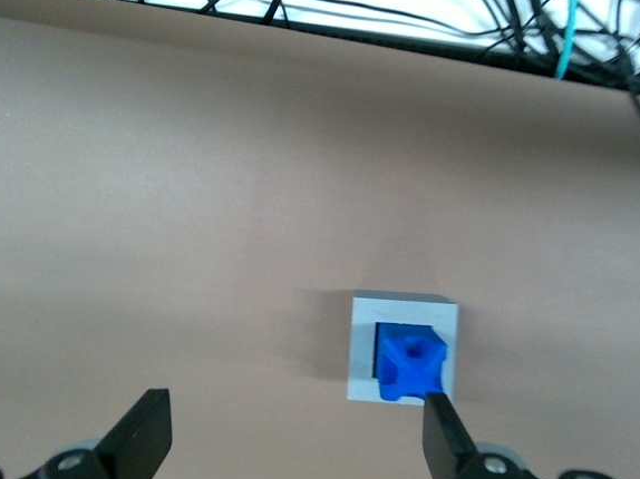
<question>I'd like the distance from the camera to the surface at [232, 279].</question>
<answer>The surface at [232, 279] sits about 46.3 cm away.</answer>
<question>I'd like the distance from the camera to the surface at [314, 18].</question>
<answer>The surface at [314, 18] sits about 46.6 cm away.</answer>
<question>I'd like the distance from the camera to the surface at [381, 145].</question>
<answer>The surface at [381, 145] sits about 45.6 cm away.</answer>
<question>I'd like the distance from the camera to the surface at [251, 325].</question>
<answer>The surface at [251, 325] sits about 46.0 cm away.</answer>
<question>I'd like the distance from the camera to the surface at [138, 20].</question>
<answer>The surface at [138, 20] sits about 47.8 cm away.</answer>
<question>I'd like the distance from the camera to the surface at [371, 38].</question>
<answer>The surface at [371, 38] sits about 46.2 cm away.</answer>
